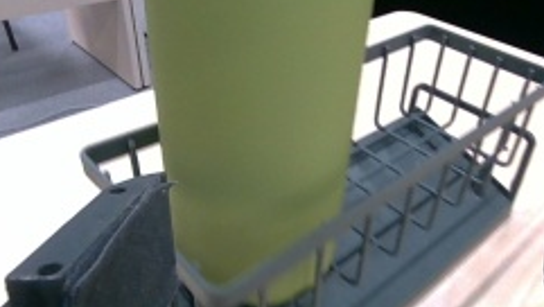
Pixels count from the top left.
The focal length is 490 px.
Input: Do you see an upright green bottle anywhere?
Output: Yes.
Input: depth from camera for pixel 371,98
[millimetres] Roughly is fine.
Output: Approx. 445 millimetres.
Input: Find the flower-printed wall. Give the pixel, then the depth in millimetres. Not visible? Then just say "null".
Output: null
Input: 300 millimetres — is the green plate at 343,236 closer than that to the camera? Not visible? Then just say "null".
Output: null
